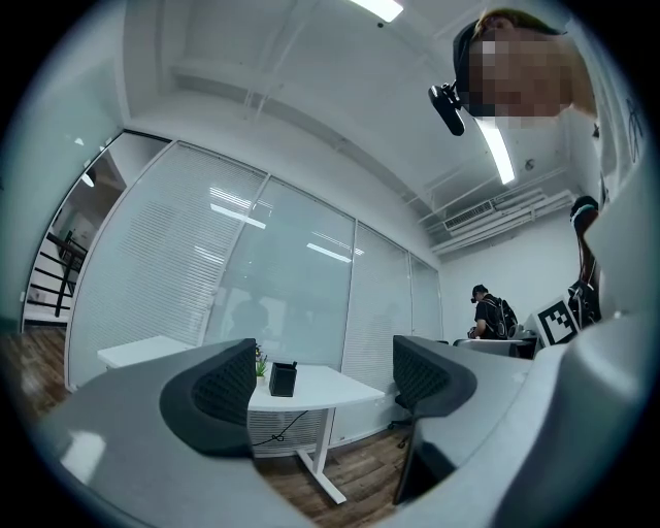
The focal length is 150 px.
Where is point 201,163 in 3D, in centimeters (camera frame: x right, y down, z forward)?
(-114.1, -89.7, 100.6)

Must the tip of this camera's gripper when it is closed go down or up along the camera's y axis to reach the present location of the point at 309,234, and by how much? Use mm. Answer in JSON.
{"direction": "up", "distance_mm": 321}

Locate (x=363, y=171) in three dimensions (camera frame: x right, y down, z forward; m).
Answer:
(0.544, -1.478, 2.248)

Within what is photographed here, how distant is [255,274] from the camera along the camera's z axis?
3.481 ft

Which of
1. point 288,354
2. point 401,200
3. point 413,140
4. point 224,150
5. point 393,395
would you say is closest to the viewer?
point 288,354

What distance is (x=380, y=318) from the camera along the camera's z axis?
1577 millimetres

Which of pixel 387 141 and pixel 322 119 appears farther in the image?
pixel 387 141

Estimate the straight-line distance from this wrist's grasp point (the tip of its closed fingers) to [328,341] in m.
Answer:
1.248

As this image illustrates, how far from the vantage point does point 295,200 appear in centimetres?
143.0

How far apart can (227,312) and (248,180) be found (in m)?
1.131

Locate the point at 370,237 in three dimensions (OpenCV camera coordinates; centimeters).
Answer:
(50.6, -32.1, 186.1)

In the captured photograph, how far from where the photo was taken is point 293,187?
4.762 ft

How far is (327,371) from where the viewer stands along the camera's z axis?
972 millimetres

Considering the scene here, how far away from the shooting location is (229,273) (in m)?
0.965

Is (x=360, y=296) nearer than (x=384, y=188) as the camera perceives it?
Yes

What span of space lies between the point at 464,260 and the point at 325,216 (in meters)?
2.981

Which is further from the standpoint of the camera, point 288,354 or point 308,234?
point 308,234

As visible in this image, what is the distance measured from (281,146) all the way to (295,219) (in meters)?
0.991

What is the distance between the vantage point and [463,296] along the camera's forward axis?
2341 millimetres

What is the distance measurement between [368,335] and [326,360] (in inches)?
20.03

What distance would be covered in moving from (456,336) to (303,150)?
3.768 metres

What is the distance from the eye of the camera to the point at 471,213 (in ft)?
7.380

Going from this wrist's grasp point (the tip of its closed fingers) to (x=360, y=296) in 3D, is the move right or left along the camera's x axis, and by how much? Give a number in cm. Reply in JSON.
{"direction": "right", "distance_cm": 30.0}

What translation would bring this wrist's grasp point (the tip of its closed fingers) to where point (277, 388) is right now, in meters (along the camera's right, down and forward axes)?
(-0.205, 0.422, 0.373)

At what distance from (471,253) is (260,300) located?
3.708m

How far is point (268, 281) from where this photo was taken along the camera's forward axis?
1.100 meters

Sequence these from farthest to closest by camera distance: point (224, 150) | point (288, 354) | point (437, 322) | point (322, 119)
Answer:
point (437, 322), point (322, 119), point (224, 150), point (288, 354)
